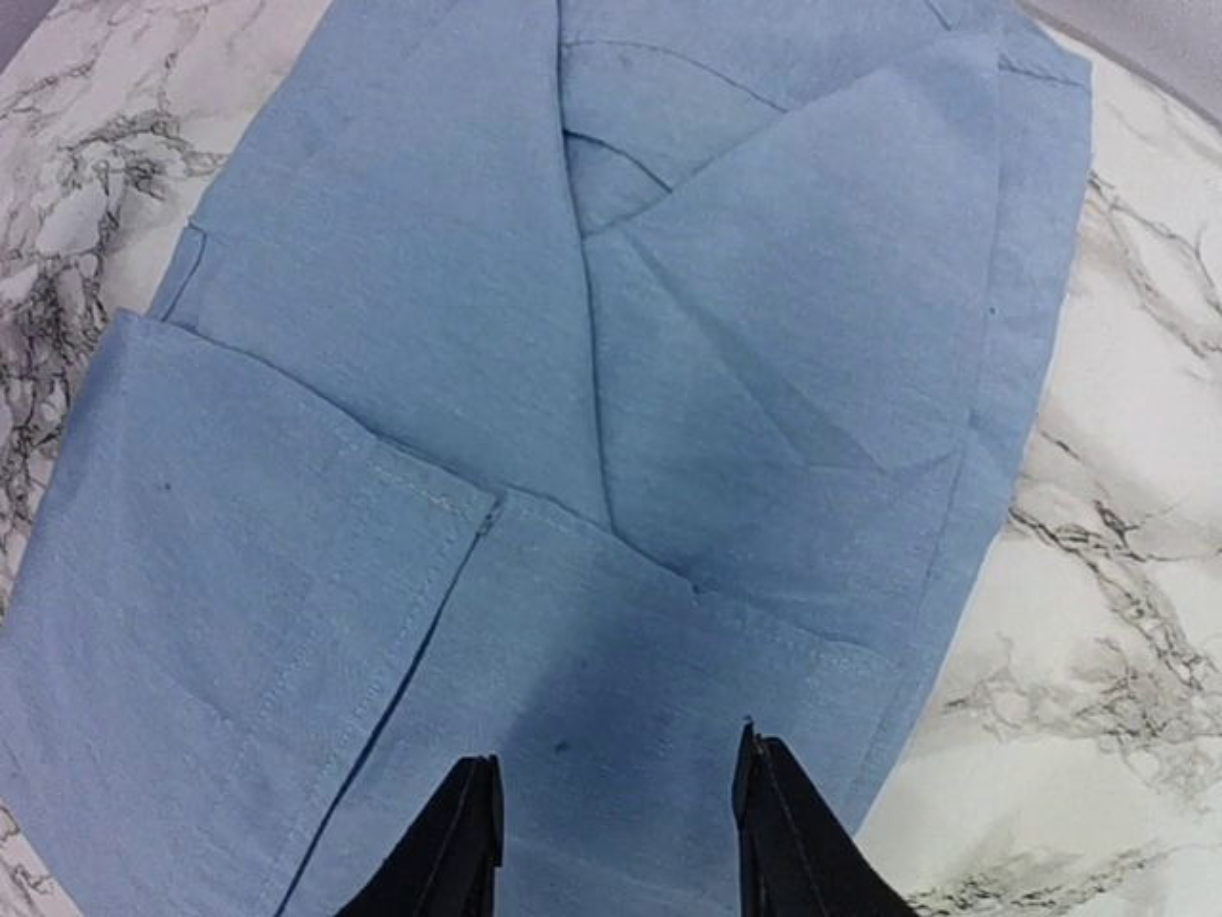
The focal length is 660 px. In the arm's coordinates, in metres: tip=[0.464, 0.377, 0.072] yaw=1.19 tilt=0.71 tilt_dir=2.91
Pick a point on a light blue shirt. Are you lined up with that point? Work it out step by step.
Light blue shirt: pixel (571, 381)
Where the gripper would land if lowered vertically: (626, 737)
Error right in the image ≈ -0.012 m
Error up in the image ≈ 0.084 m
Image right, in the arm's axes = (cos(yaw), sin(yaw)) = (cos(1.19), sin(1.19)) = (0.372, 0.928)
Image up, in the arm's axes = (-sin(yaw), cos(yaw)) = (-0.928, 0.372)
Move = error right × image right + error up × image up = -0.012 × (0.372, 0.928) + 0.084 × (-0.928, 0.372) = (-0.082, 0.020) m
Goal = tip + move = (0.464, 0.377) + (-0.082, 0.020) = (0.382, 0.397) m
Distance to move = √((-0.082)² + 0.020²) = 0.084 m
Lined up (within 0.02 m)? 0.084 ≥ 0.02, so no
